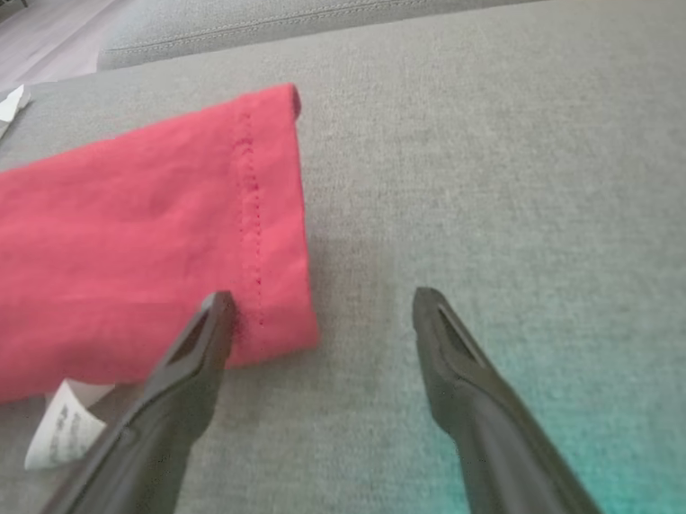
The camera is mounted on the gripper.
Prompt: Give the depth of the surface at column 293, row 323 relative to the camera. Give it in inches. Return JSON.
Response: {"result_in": 4.0}

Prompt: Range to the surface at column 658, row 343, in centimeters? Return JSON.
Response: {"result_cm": 10.3}

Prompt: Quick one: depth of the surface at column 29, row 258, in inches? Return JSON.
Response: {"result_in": 4.2}

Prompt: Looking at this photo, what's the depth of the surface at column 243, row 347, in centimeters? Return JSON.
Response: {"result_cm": 10.3}

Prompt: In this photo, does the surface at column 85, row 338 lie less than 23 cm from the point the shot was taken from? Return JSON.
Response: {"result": true}

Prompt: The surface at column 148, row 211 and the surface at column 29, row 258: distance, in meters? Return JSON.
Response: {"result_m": 0.031}

